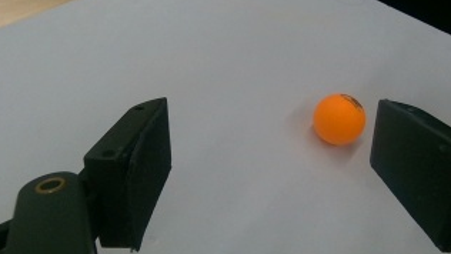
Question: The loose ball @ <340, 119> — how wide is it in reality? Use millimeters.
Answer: About 39 mm

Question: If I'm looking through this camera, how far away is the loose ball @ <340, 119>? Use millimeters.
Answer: About 229 mm

